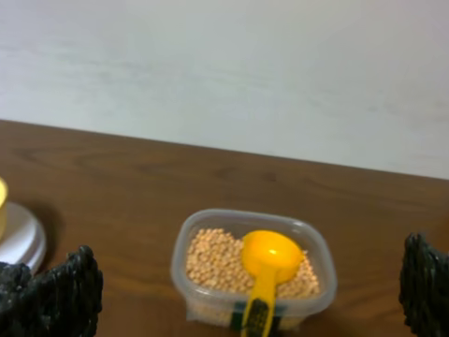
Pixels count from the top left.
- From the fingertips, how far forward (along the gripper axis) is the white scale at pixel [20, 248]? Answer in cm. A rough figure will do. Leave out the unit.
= 17
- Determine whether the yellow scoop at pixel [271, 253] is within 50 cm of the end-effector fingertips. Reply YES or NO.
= YES
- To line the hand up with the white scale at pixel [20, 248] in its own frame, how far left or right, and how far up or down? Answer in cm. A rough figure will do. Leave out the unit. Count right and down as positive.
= -23, 13
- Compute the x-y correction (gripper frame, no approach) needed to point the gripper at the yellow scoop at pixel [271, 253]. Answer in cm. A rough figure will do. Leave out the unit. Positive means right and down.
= 3, 15
